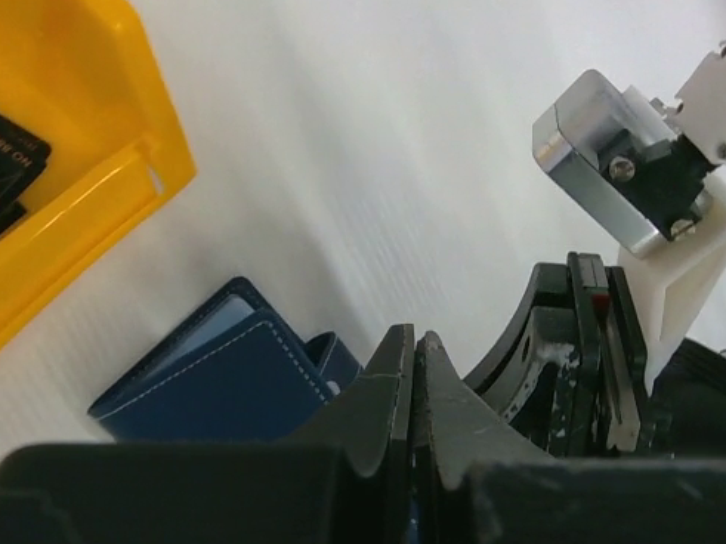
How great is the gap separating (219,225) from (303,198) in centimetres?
4.1

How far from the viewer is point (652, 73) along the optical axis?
0.430m

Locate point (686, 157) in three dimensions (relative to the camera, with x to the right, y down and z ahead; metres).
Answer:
(0.071, -0.025, 0.120)

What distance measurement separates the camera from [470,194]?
31.7cm

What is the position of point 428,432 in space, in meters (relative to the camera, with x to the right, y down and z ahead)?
(0.009, 0.023, 0.083)

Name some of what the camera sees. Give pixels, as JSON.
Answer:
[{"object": "orange bin", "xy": [62, 182]}]

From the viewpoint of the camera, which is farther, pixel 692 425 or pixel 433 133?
pixel 433 133

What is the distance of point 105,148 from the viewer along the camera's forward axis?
221 millimetres

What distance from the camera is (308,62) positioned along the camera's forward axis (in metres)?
0.274

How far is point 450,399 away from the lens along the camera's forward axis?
0.313 feet

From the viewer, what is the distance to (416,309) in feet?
0.948

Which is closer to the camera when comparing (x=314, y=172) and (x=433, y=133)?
(x=314, y=172)

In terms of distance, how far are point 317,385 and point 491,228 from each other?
0.167 metres

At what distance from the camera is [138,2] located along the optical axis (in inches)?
9.33

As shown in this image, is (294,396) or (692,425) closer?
(692,425)

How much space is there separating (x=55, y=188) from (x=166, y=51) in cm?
7.3

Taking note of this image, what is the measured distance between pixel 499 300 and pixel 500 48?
0.154 m

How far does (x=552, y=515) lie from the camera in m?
0.031
